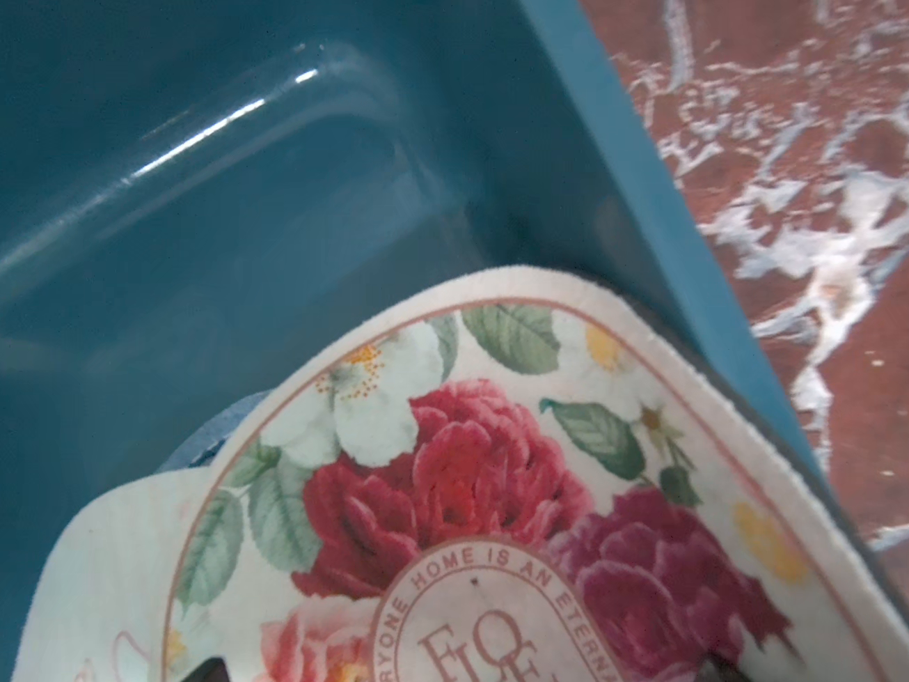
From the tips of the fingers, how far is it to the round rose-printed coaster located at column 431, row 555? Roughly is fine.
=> 2 cm
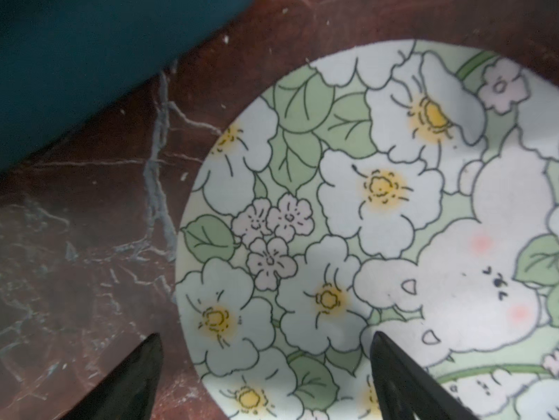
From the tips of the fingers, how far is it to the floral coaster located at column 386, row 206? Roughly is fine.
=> 7 cm
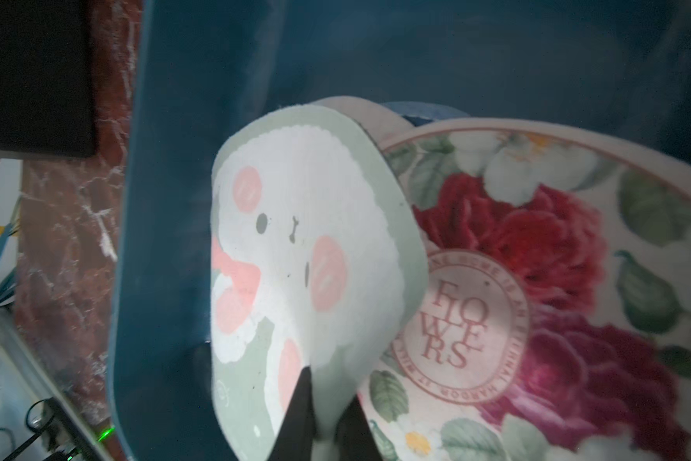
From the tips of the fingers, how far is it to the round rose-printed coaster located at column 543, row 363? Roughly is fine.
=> 9 cm
